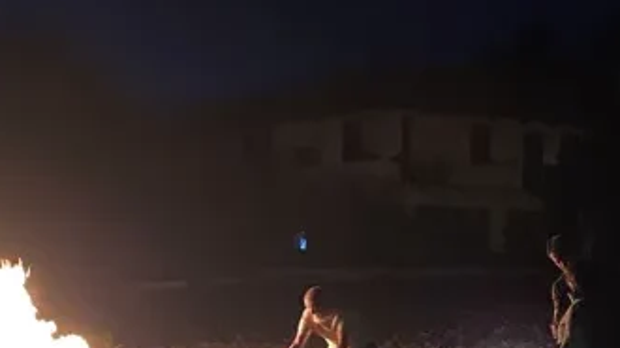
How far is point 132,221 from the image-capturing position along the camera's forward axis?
36.9 meters

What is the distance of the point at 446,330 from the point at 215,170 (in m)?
15.2

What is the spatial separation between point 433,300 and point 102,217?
10.2m

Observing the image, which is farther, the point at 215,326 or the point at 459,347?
the point at 215,326

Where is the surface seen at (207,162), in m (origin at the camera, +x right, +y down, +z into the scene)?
(-2.99, -0.33, 39.91)

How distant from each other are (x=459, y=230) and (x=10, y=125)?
13.3 metres

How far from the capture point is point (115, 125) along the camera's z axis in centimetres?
3929

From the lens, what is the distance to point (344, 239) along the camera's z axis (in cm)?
3889

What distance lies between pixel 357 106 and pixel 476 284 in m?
10.7

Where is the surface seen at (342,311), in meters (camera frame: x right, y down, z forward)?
(0.33, 1.37, 13.69)

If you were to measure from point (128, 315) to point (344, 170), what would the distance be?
13.8 m

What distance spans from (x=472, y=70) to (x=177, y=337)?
20.3m

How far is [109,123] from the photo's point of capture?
39191 mm

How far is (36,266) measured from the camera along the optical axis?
32267mm

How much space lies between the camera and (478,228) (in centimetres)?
4069

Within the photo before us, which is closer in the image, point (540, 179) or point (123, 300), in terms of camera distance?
point (123, 300)

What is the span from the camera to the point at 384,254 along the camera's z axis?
38.3 meters

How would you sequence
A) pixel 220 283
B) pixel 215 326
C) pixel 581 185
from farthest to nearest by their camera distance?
pixel 581 185, pixel 220 283, pixel 215 326

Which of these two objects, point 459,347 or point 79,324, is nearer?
point 459,347

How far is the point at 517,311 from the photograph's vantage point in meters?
28.7

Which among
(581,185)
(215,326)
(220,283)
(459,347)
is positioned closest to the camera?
(459,347)

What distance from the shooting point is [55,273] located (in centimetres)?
3209

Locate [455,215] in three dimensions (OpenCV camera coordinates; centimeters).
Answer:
(433, 123, 4077)
